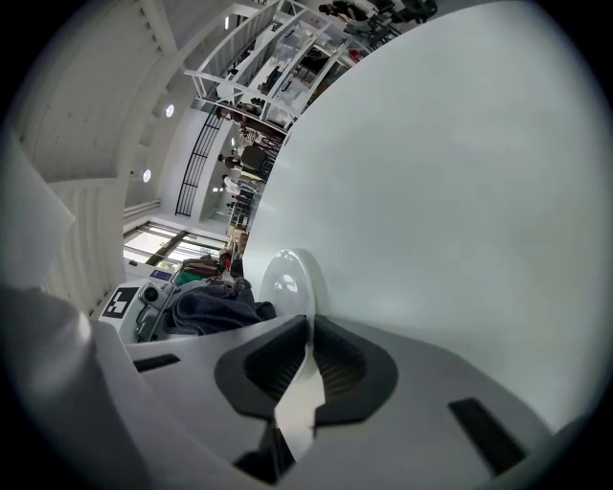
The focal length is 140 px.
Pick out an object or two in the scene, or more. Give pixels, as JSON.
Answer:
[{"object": "plate", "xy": [284, 278]}]

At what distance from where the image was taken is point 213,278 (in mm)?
2686

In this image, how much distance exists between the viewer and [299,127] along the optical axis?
0.380 metres

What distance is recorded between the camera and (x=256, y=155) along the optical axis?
2.561 m
